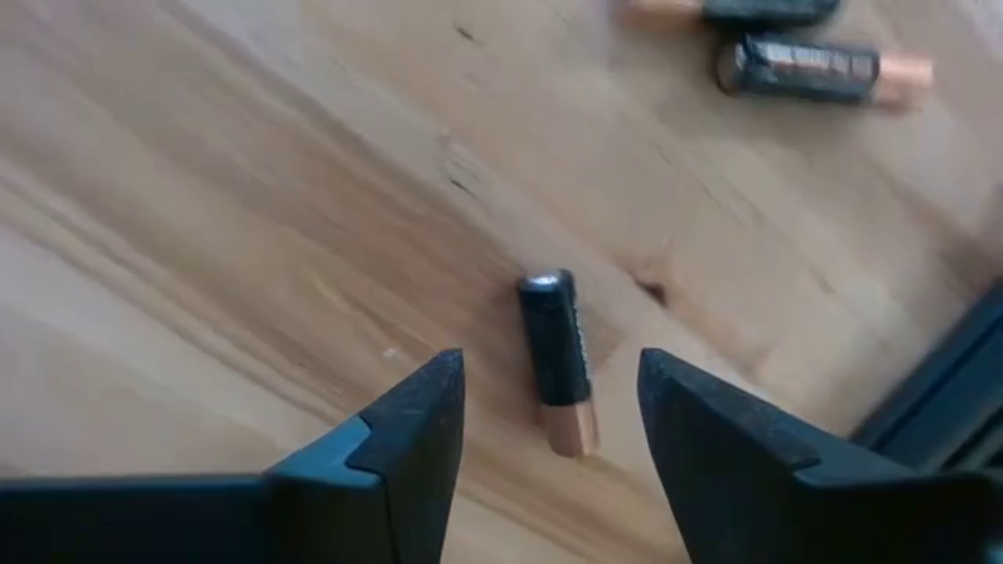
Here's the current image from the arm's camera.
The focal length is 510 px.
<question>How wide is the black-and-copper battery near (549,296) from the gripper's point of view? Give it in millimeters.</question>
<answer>14</answer>
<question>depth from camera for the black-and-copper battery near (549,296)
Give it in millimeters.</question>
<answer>125</answer>
